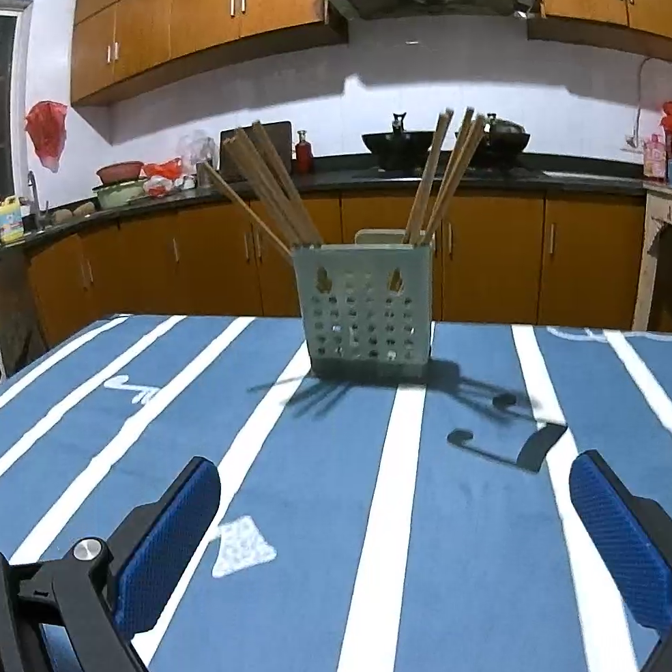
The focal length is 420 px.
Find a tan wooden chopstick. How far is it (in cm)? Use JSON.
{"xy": [239, 147], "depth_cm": 31.8}
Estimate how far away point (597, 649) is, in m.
0.162
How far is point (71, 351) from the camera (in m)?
0.510
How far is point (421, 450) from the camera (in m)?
0.335
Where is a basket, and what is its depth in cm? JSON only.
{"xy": [363, 295], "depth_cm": 39.9}
